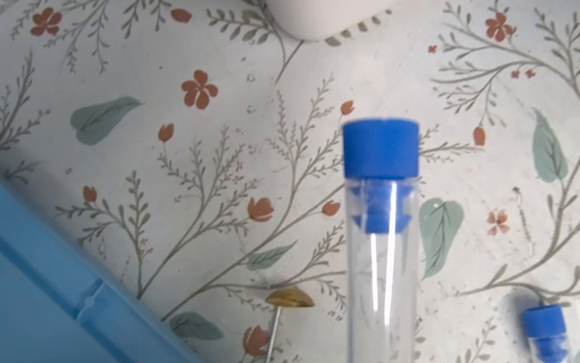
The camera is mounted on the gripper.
- What depth does the camera see the spot at pixel [205, 252] at (cm)? Round it. Just the number.
= 18
- What depth would a depth sensor at the camera report for the spot at pixel [563, 318] (cm)? Round it. Just the number.
= 13
- Which is nearer in depth, the spot at pixel [22, 322] or the spot at pixel [40, 40]?
= spot at pixel [22, 322]
